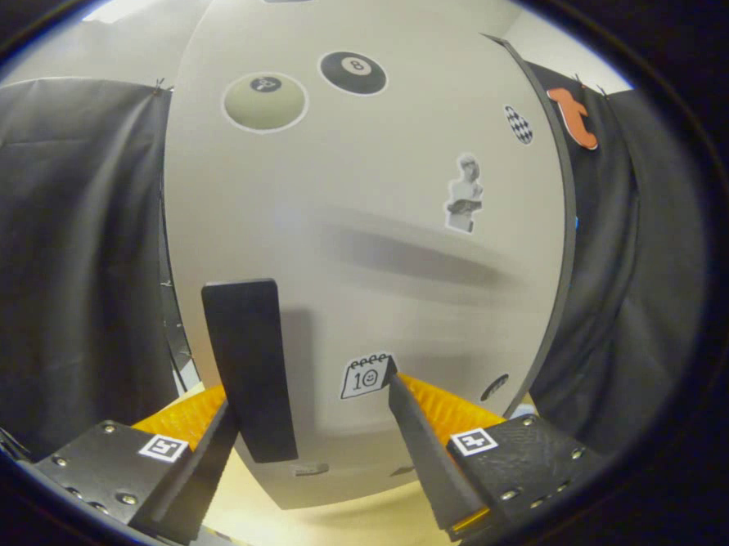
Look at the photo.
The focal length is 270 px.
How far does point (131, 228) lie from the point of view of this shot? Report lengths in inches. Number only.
20.6

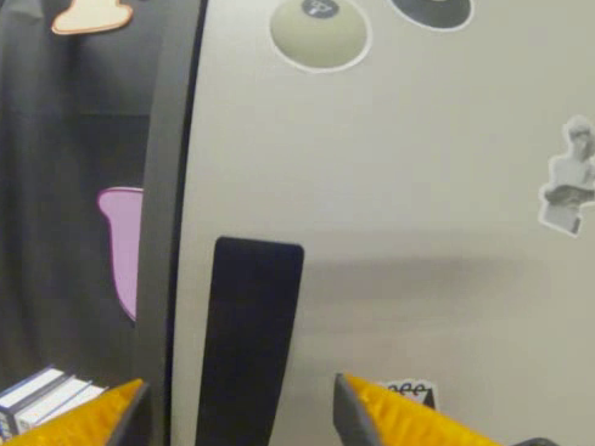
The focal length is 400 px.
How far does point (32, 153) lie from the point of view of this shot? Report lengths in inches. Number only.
20.4

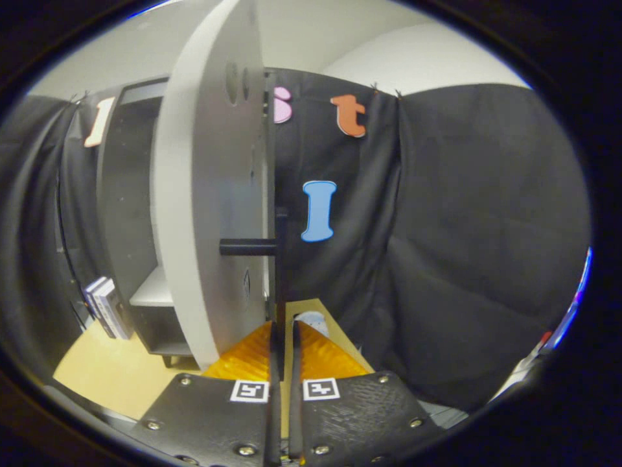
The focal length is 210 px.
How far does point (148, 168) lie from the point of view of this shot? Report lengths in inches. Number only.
20.0

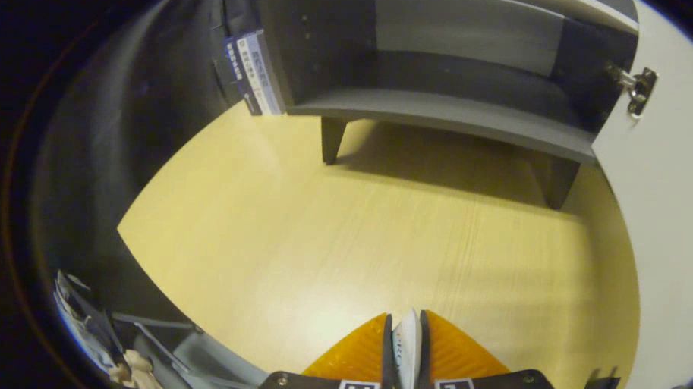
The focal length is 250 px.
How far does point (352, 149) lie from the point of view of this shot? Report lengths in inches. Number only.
14.1

